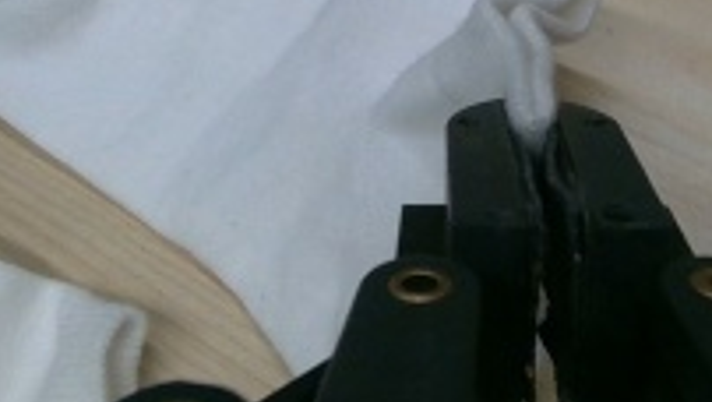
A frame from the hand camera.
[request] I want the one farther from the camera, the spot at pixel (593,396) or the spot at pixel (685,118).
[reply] spot at pixel (685,118)
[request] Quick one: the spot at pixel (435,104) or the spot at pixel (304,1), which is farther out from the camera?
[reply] spot at pixel (304,1)
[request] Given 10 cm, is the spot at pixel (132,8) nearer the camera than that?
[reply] No.
